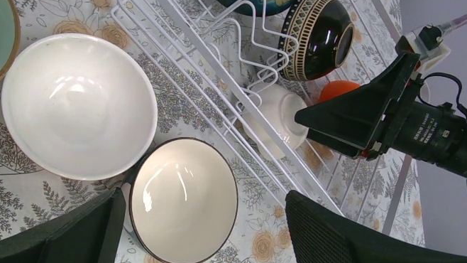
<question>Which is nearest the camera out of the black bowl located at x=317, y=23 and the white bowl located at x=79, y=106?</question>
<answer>white bowl</answer>
